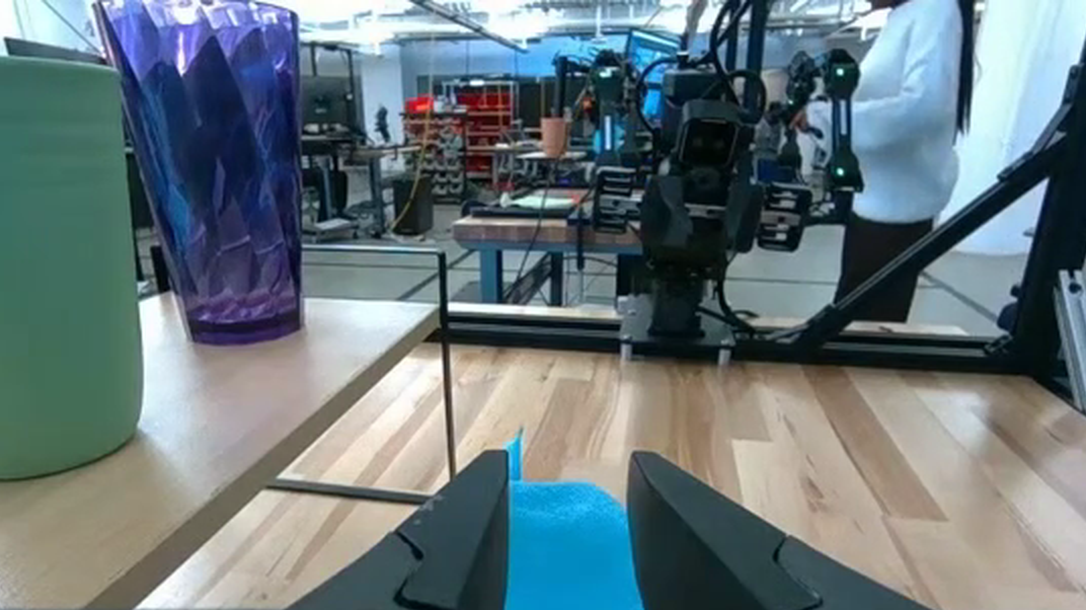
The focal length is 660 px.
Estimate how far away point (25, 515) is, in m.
0.188
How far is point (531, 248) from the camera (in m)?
1.811
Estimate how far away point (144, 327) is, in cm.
36.9
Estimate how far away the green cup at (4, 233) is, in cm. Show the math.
Real size ≈ 12.2 cm
Endpoints: (4, 59), (4, 477)
Apparent size = 477 - 59 = 418 px
Depth = focal length × real size / apparent size = 660 × 12.2 / 418 = 19.3 cm
